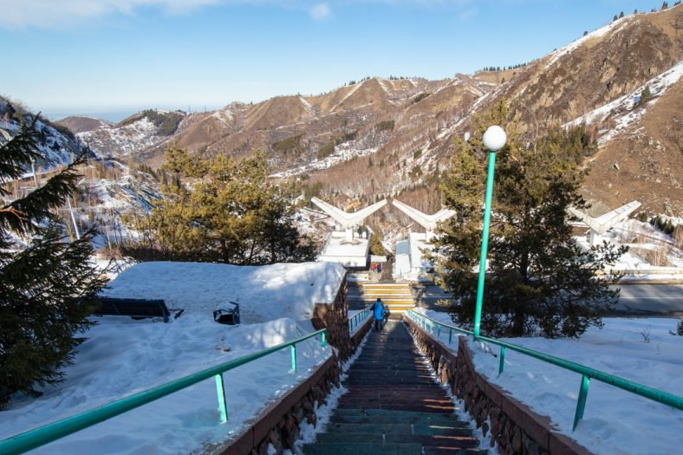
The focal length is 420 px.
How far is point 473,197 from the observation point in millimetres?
10712

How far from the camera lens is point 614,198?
182 ft

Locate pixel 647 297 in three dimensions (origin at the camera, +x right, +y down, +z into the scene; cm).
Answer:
(1651, 379, 2136)

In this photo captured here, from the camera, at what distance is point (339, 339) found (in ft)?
34.5

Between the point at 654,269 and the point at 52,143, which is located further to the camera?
the point at 52,143

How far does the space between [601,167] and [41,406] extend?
7208cm

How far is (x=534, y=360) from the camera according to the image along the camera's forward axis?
509 cm

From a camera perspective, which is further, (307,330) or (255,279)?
(255,279)

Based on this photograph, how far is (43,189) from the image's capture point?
5923mm

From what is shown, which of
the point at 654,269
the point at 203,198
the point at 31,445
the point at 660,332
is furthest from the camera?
the point at 654,269

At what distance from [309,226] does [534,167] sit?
6469 cm

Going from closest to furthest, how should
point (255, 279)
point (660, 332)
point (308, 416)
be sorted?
point (308, 416)
point (255, 279)
point (660, 332)

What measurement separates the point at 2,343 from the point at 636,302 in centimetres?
2518

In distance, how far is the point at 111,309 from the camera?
31.4ft

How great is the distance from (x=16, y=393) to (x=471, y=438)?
6153 millimetres

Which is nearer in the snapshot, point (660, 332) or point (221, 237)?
point (660, 332)

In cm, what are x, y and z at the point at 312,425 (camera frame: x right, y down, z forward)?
(-31, 218, 461)

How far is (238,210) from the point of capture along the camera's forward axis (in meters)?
18.7

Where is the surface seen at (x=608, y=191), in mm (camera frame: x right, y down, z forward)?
(37966, -5046, 56977)

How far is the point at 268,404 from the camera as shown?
3.58 meters

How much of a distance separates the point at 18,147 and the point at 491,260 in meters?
9.39

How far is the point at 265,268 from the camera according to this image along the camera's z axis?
11.9 m

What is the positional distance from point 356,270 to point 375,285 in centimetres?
605
